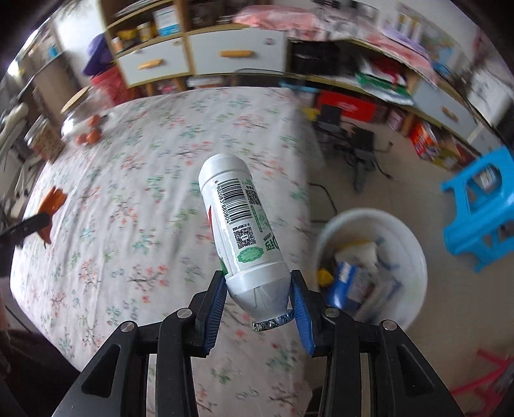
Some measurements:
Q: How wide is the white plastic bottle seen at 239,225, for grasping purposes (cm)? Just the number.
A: 3.3
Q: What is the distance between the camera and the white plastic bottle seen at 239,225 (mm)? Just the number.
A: 107
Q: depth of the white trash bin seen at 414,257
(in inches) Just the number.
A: 9.1
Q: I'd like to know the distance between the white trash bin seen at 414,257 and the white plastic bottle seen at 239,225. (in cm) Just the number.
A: 28.3
